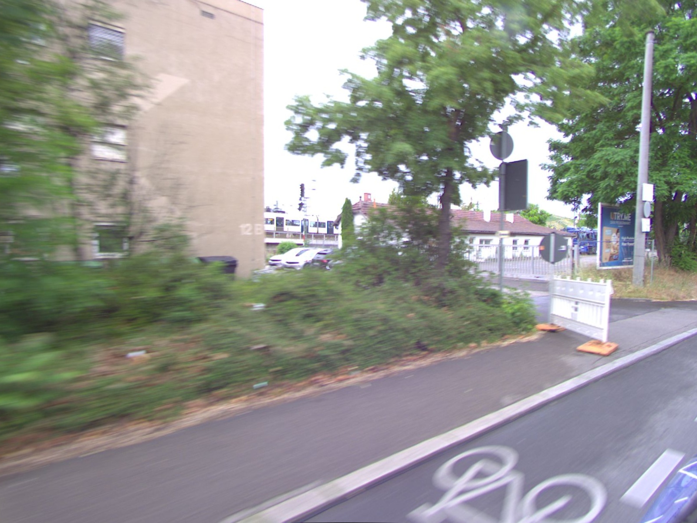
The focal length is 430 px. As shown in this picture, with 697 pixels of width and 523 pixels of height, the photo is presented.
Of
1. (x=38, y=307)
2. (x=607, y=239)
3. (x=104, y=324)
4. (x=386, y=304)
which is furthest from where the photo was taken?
(x=607, y=239)

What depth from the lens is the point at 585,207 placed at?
2223 centimetres

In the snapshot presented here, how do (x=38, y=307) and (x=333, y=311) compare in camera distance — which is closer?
(x=38, y=307)

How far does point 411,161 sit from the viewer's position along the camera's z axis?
25.1ft

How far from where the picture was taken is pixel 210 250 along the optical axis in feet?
52.1

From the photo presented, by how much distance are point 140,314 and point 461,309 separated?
5189 mm

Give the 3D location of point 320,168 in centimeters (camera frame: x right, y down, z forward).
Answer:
(-56, -177, 850)

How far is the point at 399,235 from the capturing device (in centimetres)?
1146

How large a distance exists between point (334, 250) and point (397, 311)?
4.96 meters

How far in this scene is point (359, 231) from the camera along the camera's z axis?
10.7m

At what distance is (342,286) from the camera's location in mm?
7947

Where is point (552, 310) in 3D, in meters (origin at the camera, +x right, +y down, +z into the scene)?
(4.21, 0.96, 8.96)

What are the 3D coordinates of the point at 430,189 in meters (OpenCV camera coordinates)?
(1.87, -1.58, 9.93)

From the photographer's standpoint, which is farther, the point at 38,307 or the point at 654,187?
the point at 654,187

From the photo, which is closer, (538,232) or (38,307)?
(38,307)

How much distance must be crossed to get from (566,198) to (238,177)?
15.3m

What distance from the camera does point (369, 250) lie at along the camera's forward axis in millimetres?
10792

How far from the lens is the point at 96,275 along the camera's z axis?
5.21 m

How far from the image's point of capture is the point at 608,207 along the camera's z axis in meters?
19.0

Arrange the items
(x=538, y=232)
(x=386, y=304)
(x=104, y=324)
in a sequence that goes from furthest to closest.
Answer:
(x=538, y=232) → (x=386, y=304) → (x=104, y=324)

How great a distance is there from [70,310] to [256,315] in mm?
2051

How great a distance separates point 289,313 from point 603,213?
17.7 m

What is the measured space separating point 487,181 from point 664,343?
16.4ft
